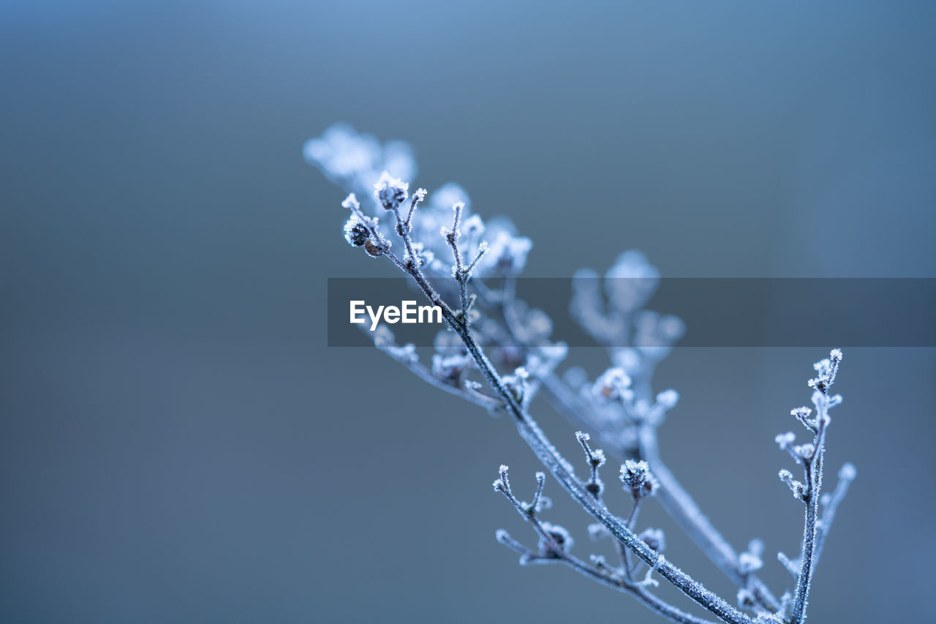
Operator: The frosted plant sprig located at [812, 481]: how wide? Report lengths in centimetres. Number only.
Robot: 0.9
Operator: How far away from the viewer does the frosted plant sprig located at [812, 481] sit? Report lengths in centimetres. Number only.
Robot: 8.6
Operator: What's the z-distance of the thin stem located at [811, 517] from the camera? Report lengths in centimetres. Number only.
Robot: 8.6
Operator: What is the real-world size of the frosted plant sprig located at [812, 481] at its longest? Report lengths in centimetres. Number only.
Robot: 3.8
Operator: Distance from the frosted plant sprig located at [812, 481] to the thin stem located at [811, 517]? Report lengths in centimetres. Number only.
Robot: 0.5
